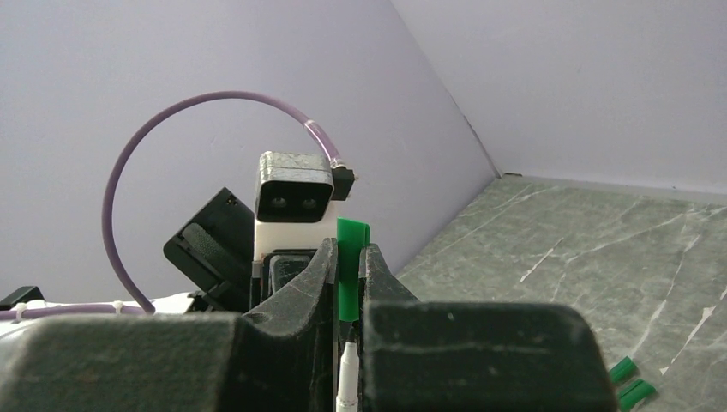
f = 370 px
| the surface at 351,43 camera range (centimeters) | 74.4 |
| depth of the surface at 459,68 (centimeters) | 75.1 |
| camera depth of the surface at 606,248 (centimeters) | 54.1 |
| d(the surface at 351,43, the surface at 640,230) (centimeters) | 59.9 |
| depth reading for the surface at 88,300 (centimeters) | 63.6 |
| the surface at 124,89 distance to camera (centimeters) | 61.5 |
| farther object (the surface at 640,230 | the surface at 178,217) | surface at 178,217 |
